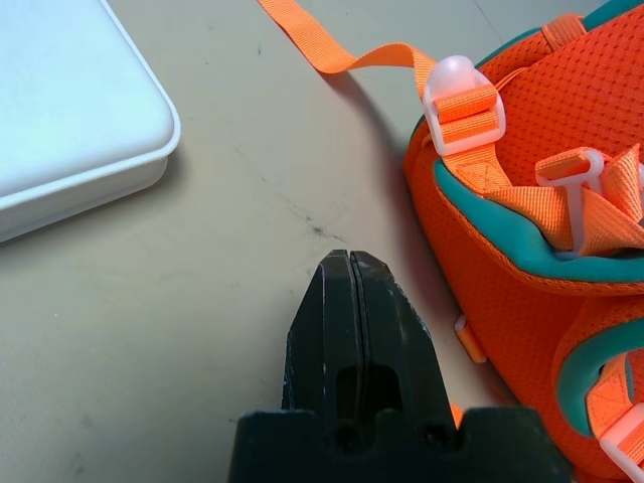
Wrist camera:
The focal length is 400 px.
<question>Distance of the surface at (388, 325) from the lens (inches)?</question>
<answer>3.5 in</answer>
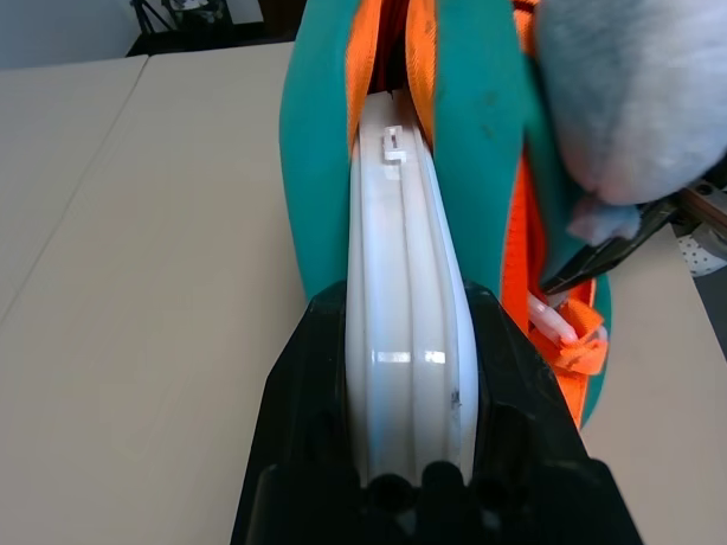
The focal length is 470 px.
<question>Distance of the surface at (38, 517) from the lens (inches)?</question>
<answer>12.0 in</answer>
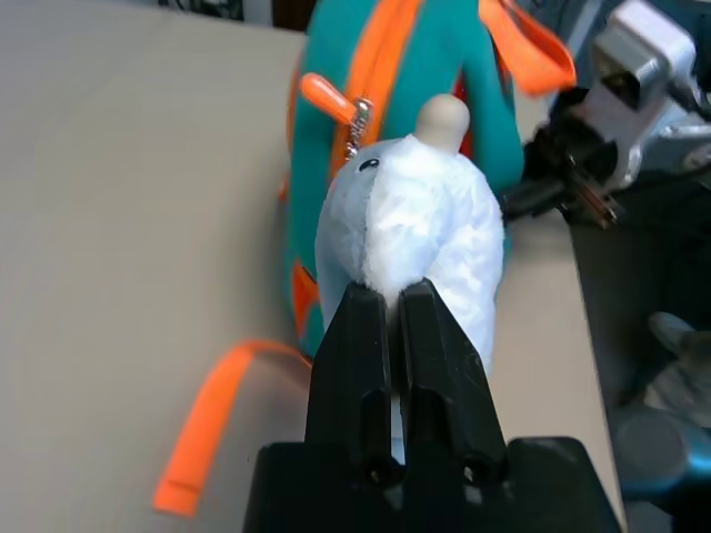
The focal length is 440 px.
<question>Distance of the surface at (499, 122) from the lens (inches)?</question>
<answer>9.5 in</answer>
